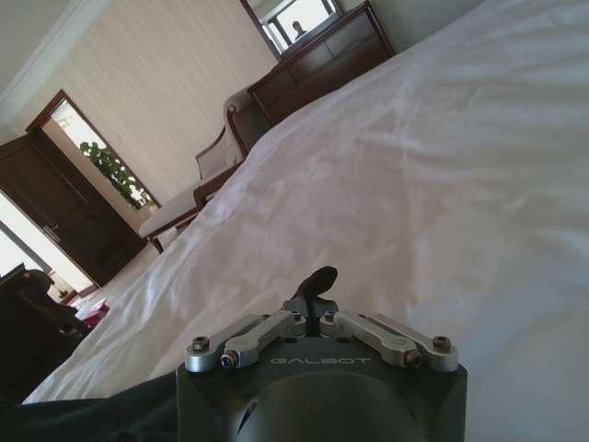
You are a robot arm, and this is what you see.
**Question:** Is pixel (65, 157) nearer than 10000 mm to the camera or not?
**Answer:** Yep

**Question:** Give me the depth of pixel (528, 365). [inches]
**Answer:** 7.1 in

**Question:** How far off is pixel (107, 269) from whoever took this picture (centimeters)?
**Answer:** 469.4 cm

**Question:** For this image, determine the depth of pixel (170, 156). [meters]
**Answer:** 4.207 m

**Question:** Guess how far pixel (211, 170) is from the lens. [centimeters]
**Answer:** 397.0 cm

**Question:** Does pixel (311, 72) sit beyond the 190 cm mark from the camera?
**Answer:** Yep

